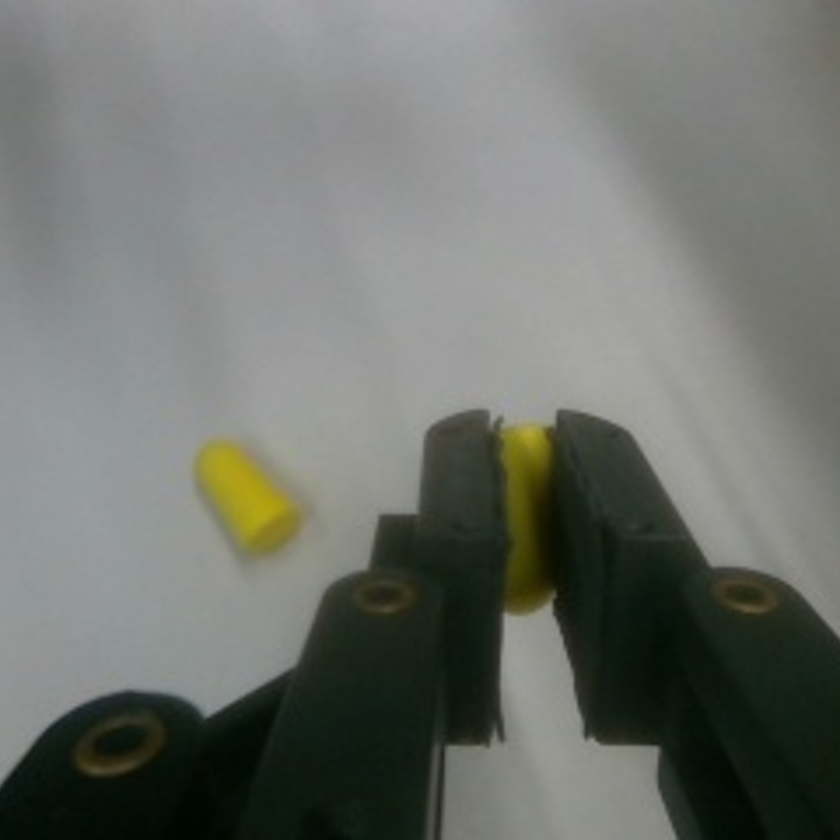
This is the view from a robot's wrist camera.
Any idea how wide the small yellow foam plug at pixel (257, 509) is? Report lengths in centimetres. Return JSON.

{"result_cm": 1.1}

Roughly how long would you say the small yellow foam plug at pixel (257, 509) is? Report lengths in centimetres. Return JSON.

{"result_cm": 2.5}

